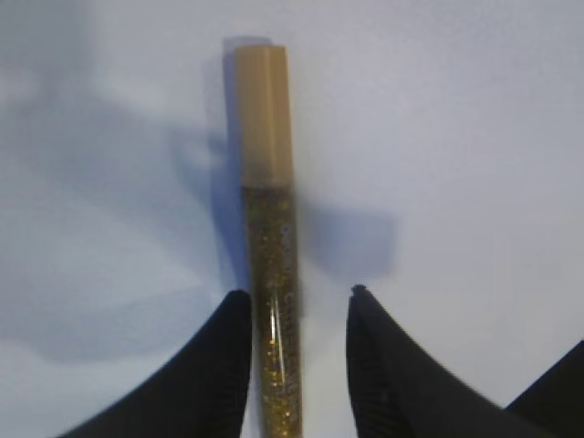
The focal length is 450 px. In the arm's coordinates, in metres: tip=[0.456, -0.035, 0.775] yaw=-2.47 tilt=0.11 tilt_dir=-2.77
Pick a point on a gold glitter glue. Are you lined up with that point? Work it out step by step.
Gold glitter glue: at (271, 274)
Spot straight below the gripper: (299, 310)
Gap right in the image ≈ -0.007 m
Gap up in the image ≈ 0.012 m
Image right, in the arm's axes = (cos(yaw), sin(yaw)) = (cos(-2.47), sin(-2.47)) = (-0.783, -0.622)
Image up, in the arm's axes = (-sin(yaw), cos(yaw)) = (0.622, -0.783)
Move = gap right × image right + gap up × image up = -0.007 × (-0.783, -0.622) + 0.012 × (0.622, -0.783) = (0.013, -0.005) m
Target = tip + move = (0.456, -0.035) + (0.013, -0.005) = (0.469, -0.040) m
Length of the move = √(0.013² + (-0.005)²) = 0.014 m
Lined up (within 0.02 m)? 0.014 < 0.02, so yes
